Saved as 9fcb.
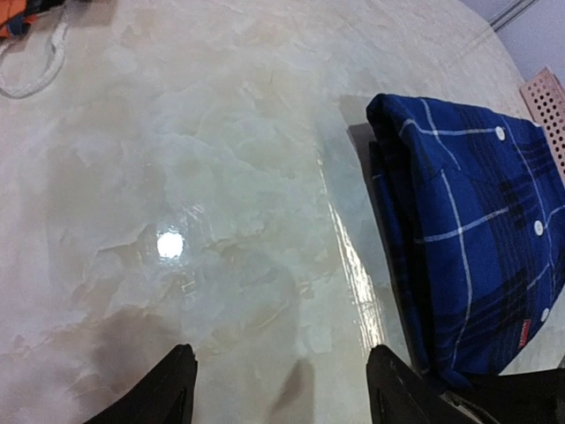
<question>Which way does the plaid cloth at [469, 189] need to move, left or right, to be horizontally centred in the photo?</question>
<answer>Left</answer>
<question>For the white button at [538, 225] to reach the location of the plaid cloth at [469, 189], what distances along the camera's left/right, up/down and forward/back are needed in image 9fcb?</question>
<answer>Left by 3.9 in, up by 1.0 in, back by 1.0 in</answer>
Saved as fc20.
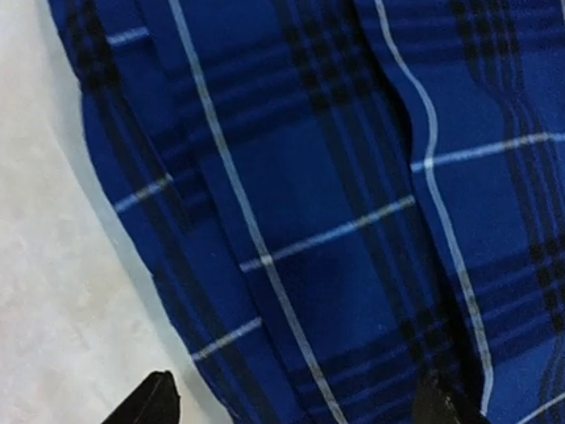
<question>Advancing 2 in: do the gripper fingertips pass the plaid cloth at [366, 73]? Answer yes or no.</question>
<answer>No</answer>
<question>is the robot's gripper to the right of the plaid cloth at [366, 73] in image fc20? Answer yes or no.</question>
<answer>No</answer>
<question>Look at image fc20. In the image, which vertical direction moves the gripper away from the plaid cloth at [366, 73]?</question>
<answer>Down</answer>
